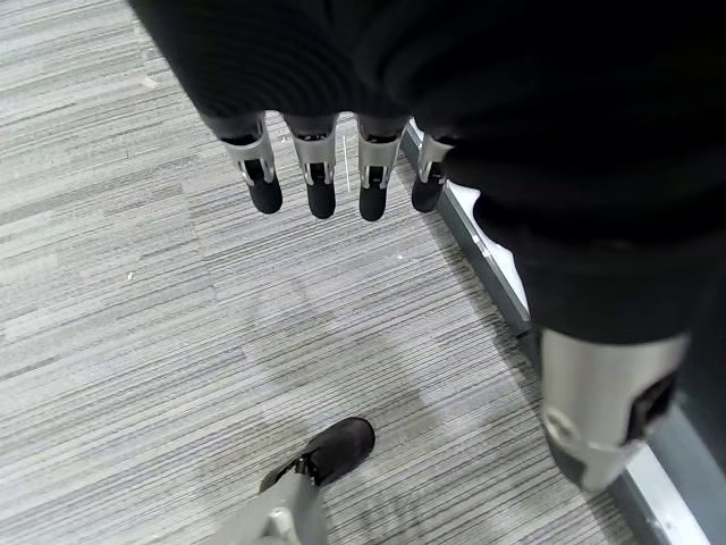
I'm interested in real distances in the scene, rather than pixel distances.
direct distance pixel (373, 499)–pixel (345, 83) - 22.1 inches
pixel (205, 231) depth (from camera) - 26.6 inches
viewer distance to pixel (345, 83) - 2.8 inches
